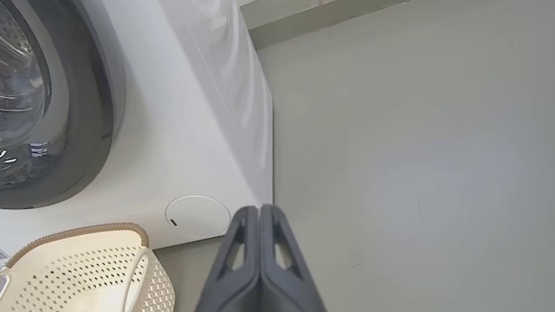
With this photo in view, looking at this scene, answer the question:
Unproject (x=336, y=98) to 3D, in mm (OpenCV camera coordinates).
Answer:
(127, -125, 884)

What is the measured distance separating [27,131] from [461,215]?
58.9 cm

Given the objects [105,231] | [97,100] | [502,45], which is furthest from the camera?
[502,45]

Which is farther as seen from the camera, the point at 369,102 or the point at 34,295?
the point at 369,102

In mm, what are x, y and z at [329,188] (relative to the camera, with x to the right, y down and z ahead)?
(87, 54, 682)

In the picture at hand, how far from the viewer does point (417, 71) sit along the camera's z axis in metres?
0.861

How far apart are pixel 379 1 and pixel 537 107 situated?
59.4 centimetres

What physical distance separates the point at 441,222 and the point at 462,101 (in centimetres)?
27.5

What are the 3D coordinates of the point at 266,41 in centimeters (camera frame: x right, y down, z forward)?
(-3.0, -34.2, 119.9)

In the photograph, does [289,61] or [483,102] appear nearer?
[483,102]

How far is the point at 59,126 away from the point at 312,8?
857 mm

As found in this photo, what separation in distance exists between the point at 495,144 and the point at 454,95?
153mm

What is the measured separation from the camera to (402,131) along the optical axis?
0.734 meters

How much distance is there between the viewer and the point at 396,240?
568 mm

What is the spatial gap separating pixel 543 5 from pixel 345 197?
64.4 cm

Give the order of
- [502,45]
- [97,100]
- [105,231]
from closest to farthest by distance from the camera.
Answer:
1. [97,100]
2. [105,231]
3. [502,45]

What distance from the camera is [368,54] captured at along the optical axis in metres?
0.982

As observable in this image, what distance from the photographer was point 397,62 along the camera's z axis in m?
0.909

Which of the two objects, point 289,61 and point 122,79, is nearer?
point 122,79

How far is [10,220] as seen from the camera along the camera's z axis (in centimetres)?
63.2

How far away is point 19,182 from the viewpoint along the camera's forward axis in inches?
20.46

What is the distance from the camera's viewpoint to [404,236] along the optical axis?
57.1 centimetres

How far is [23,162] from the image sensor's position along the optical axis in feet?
1.661
